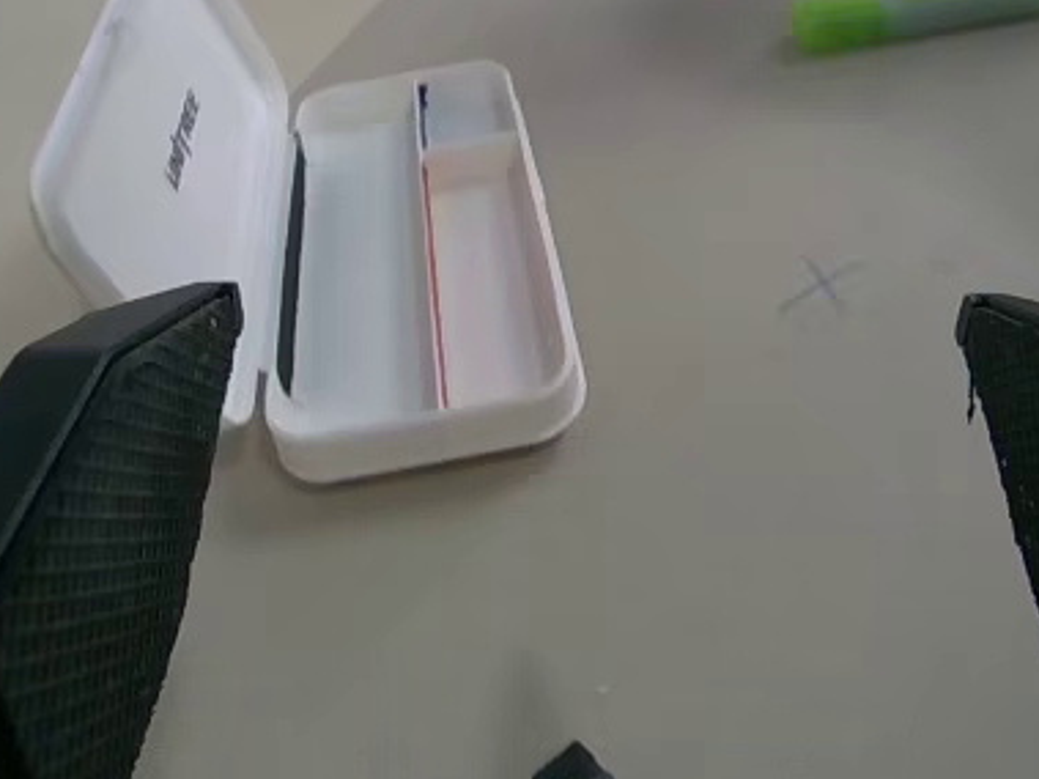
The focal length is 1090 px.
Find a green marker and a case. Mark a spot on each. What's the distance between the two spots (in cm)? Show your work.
Green marker: at (837, 20), depth ≈ 40.6 cm
Case: at (379, 234), depth ≈ 34.6 cm
Gap across the image ≈ 18.4 cm
Depth gap = 40.6 - 34.6 = 6.0 cm
Total distance = √(gap across the image² + depth gap²) = √(18.4² + 6.0²) = 19.4 cm
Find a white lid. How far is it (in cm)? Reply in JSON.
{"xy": [160, 171], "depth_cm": 27.8}
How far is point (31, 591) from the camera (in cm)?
6.2
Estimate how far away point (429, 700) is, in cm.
21.2
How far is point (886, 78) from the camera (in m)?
0.386
